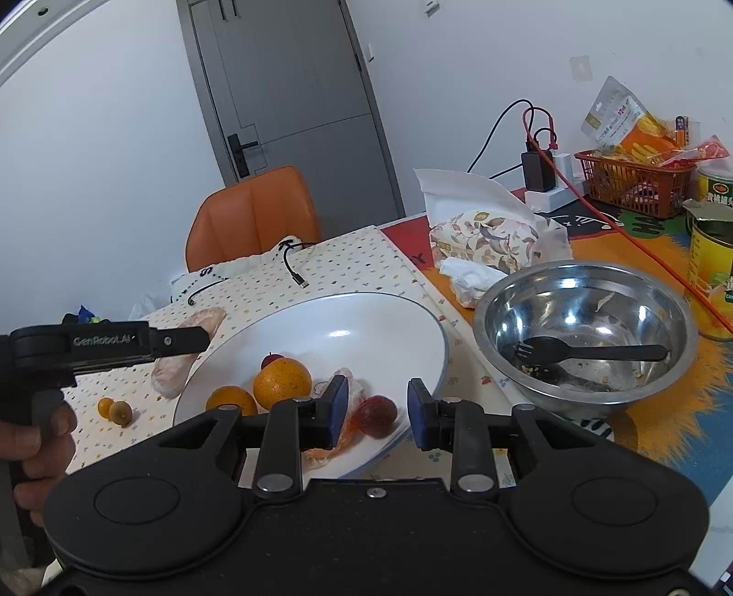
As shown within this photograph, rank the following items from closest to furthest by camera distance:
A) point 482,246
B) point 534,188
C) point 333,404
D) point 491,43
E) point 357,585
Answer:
point 357,585 < point 333,404 < point 482,246 < point 534,188 < point 491,43

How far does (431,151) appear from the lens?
129.6 centimetres

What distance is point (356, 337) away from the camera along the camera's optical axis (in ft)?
0.939

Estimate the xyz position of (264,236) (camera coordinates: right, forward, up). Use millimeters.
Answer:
(-342, 989, 199)

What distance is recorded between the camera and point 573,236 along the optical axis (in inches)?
15.44

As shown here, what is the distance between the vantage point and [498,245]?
0.304 meters

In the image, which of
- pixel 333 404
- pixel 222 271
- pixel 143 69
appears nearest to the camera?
pixel 333 404

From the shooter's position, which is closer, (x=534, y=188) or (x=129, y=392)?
(x=129, y=392)

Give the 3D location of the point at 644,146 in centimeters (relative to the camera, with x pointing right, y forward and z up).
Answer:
(43.4, 38.3, 25.3)

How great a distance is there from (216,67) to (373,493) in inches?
75.78

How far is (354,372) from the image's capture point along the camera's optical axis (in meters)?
0.260

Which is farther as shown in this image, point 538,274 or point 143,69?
point 143,69

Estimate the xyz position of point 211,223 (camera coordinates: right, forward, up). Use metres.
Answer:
(-0.523, 0.976, 0.250)

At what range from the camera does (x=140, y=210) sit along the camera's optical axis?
146.2 cm

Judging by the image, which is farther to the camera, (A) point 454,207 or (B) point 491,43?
(B) point 491,43

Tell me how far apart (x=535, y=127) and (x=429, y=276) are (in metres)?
0.614

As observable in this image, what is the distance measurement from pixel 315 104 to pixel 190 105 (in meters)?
0.666

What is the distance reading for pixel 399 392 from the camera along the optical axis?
0.220 meters

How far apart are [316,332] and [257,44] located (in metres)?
1.773

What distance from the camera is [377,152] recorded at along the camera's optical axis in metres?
1.734

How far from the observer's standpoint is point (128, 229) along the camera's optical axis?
1.472 metres

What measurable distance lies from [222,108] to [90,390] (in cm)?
156.3

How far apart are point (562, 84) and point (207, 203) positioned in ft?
3.465
